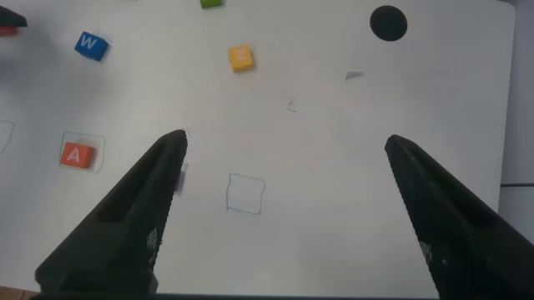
### Is the orange block @ (77,157) to the right of the square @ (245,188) or to the left of it, in the image?
left

### Hey, can you tell me if the orange block @ (77,157) is wider than 0.02 m?
Yes.

### Does the square have a width above 0.03 m?
Yes.

